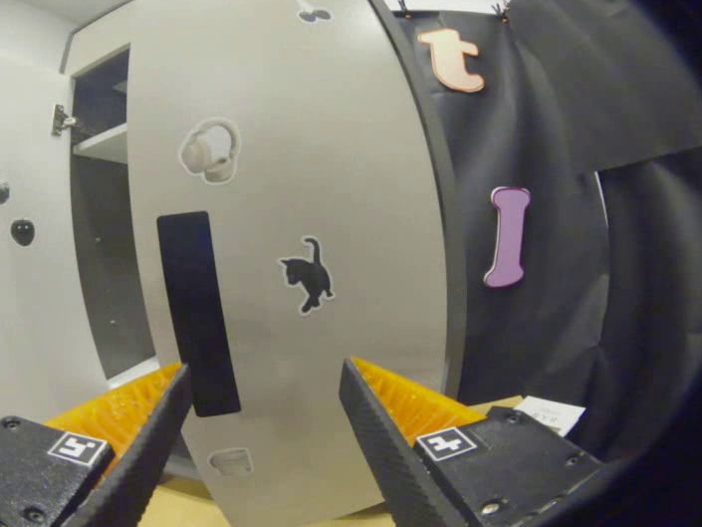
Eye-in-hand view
The camera sees pixel (417,291) at a depth of 28.5 centimeters.
The distance from the camera to pixel (426,437) is 8.5 centimeters.
The camera sees pixel (474,215) at a depth of 78.4 centimeters.
In camera coordinates, pixel (313,7) has a depth of 23.2 centimeters.
The direct distance between pixel (474,215) and pixel (417,291) works out to 58.8 centimeters.
The z-distance from the camera to pixel (435,288) is 28.8 centimeters.
The distance from the camera to pixel (103,81) is 33.2 centimeters.
Pixel (48,357) is at a depth of 25.3 centimeters.
